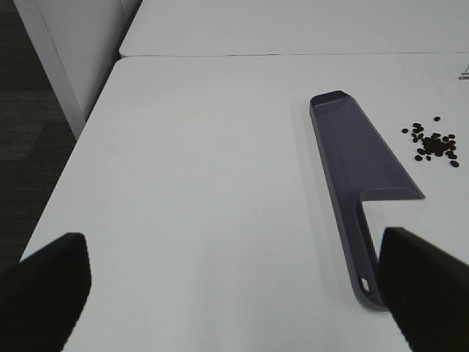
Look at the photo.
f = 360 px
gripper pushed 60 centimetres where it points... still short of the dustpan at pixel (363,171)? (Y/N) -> N
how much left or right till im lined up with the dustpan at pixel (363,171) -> 16.9 centimetres right
